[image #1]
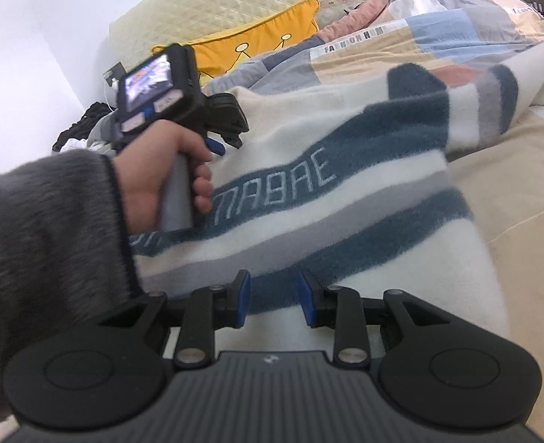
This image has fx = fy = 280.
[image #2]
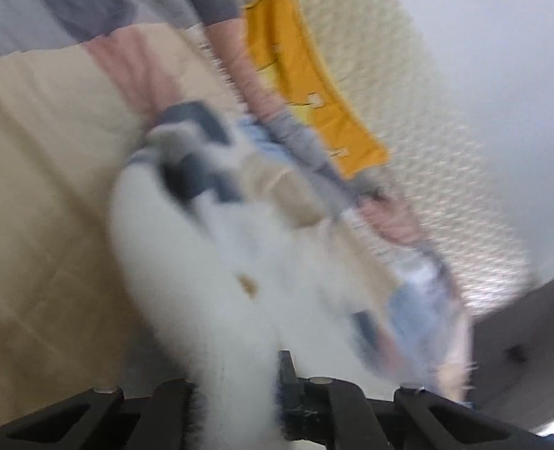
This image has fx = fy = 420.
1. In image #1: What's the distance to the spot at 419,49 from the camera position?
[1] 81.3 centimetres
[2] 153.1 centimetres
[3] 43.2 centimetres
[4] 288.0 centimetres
[3]
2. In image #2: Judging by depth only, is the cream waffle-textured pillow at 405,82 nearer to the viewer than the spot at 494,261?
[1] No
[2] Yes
[2]
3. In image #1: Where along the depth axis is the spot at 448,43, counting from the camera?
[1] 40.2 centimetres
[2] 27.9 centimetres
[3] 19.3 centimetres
[1]
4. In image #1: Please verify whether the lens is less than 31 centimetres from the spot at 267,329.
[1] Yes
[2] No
[1]
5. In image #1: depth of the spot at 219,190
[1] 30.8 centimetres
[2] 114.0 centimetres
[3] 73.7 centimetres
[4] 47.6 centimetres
[1]
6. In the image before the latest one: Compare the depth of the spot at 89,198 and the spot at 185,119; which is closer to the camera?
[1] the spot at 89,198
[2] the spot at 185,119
[1]
